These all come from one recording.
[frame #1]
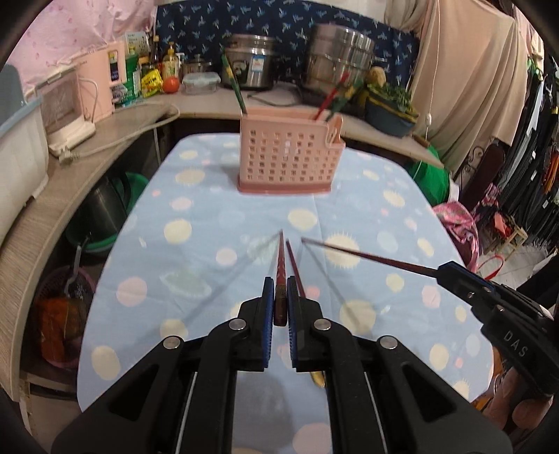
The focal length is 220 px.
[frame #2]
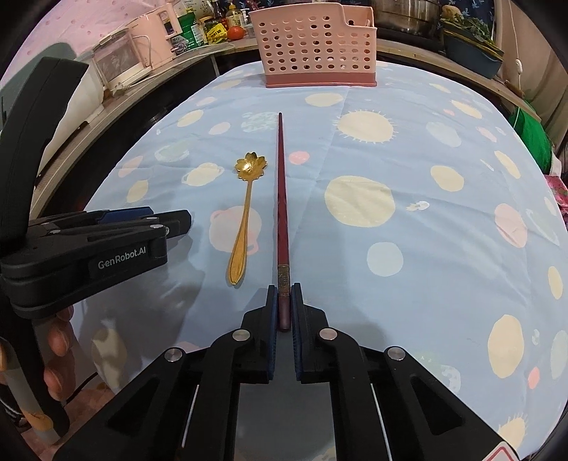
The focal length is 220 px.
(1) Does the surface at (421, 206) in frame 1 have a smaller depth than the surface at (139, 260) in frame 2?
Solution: no
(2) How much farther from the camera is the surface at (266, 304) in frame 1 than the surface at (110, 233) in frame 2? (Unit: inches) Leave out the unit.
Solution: 1.0
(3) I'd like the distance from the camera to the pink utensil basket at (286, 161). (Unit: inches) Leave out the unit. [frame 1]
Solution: 13.9
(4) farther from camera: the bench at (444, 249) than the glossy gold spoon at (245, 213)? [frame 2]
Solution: no
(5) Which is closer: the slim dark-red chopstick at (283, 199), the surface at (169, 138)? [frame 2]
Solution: slim dark-red chopstick at (283, 199)
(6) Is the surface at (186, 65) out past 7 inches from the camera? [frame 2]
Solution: yes
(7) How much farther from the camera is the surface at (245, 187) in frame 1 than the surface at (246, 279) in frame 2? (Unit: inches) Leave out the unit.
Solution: 9.8
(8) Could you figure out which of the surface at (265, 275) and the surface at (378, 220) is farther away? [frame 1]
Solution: surface at (378, 220)
